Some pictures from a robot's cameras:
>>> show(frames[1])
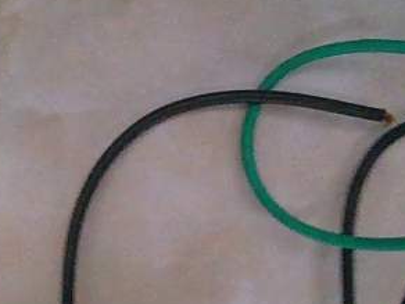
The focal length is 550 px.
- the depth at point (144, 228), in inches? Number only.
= 5.2
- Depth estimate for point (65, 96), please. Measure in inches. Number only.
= 5.1
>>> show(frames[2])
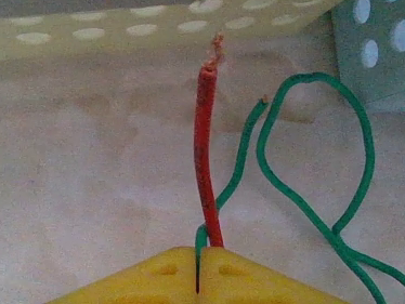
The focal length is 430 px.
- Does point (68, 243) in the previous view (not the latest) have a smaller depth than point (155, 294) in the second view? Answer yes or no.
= no
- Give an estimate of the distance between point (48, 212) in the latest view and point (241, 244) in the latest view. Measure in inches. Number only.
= 2.4
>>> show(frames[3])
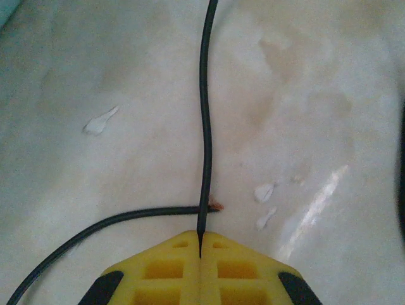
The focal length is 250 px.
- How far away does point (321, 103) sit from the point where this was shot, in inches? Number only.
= 3.9
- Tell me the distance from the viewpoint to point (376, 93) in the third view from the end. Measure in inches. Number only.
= 5.7
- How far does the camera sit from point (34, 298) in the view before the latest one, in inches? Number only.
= 4.9
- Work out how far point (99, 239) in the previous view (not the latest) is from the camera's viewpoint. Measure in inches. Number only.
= 5.1
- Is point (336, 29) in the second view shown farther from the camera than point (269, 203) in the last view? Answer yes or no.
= yes
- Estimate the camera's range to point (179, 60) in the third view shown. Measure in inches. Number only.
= 4.0
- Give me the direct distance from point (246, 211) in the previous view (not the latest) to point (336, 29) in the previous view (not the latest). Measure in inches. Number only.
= 2.8
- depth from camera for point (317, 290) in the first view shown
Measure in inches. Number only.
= 5.5
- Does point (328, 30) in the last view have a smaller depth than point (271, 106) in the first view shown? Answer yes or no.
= yes
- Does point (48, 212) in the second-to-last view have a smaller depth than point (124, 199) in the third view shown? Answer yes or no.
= no
